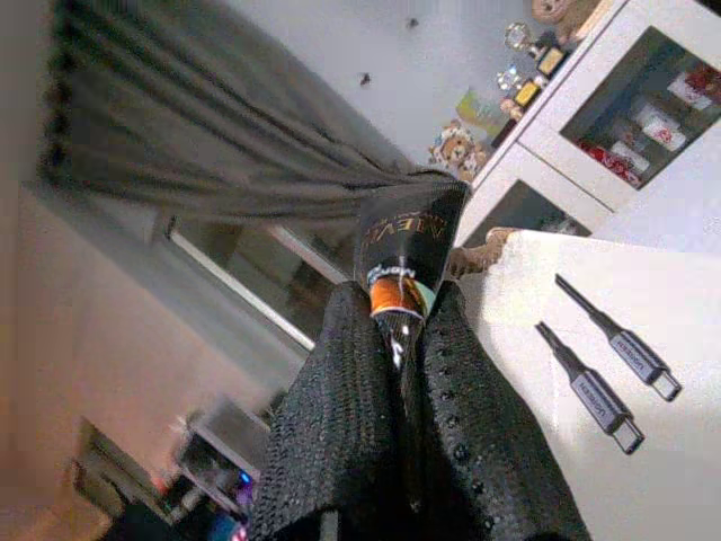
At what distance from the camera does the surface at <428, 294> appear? That's 3.6 inches.
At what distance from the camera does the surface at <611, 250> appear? That's 5.3 inches.
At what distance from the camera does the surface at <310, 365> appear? That's 2.8 inches.
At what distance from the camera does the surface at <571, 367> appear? That's 4.7 inches.
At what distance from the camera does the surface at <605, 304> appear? That's 5.0 inches.
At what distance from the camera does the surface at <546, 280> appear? That's 5.0 inches.
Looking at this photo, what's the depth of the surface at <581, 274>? The camera is 5.1 inches from the surface at <581, 274>.
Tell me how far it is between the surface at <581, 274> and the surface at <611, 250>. Around 0.5 inches.
